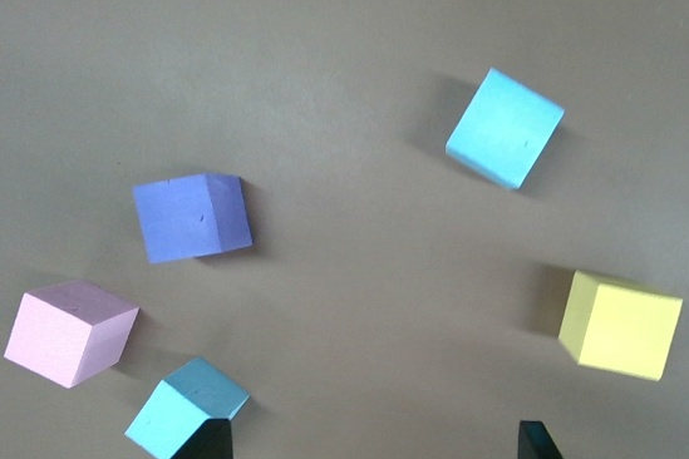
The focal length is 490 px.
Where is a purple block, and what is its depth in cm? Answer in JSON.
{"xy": [192, 217], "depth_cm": 36.4}
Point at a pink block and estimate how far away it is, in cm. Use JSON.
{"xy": [70, 331], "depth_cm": 38.3}
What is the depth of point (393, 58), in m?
0.393
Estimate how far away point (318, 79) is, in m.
0.400
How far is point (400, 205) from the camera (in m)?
0.409
